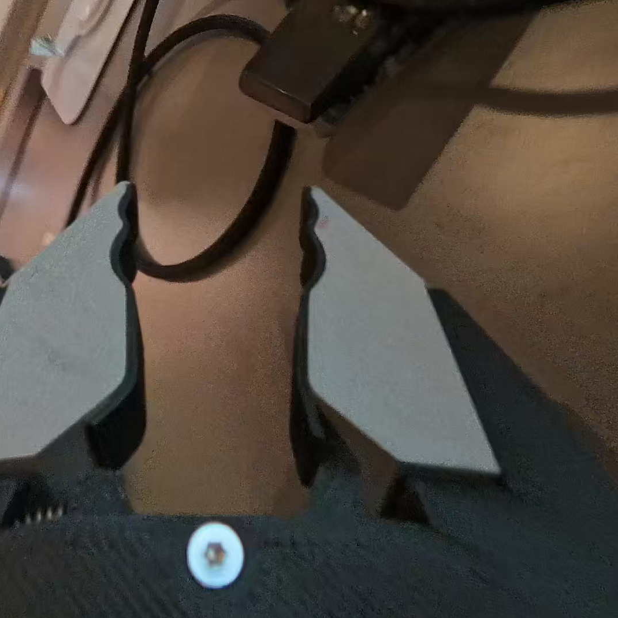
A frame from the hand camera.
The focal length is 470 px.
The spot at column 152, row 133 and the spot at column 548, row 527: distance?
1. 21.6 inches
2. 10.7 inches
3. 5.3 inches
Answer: 2
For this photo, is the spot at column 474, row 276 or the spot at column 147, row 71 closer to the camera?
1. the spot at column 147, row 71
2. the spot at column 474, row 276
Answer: 2
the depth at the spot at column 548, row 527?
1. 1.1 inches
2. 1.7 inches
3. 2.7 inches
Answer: 3
